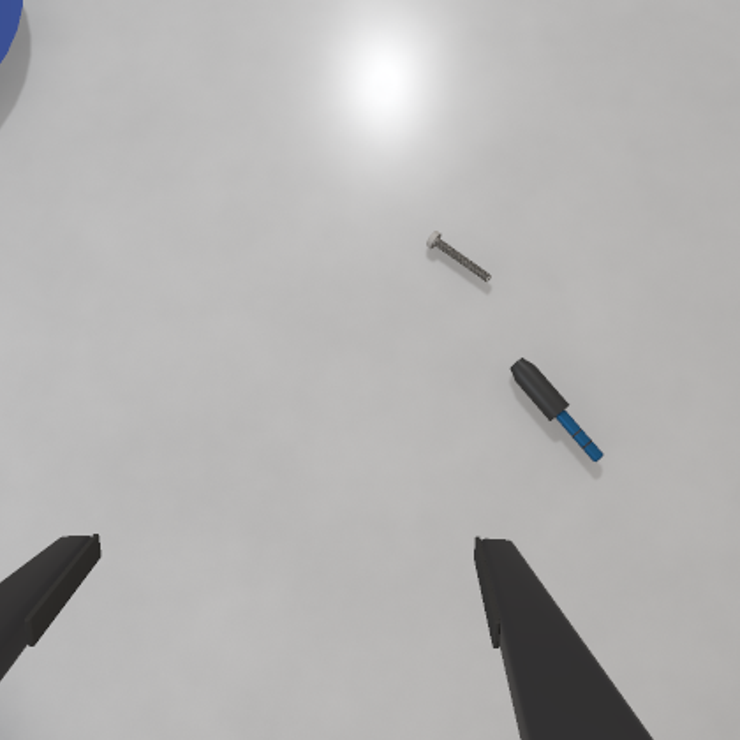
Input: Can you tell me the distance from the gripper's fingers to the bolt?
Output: approximately 11.0 inches
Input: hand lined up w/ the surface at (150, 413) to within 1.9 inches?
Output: no
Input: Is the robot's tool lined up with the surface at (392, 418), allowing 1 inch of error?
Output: no
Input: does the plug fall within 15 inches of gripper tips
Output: yes
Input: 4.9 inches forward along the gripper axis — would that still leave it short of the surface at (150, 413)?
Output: yes
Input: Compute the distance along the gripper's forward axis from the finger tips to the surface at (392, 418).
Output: approximately 9.2 inches
